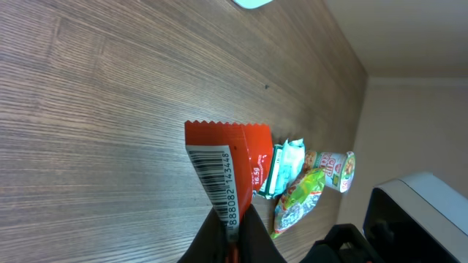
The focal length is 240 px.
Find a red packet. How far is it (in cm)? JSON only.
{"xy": [229, 148], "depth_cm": 8.9}
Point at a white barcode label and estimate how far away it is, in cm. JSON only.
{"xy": [210, 157], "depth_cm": 8.6}
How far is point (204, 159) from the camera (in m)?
0.09
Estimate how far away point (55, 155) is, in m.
0.21
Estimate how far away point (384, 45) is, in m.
0.68
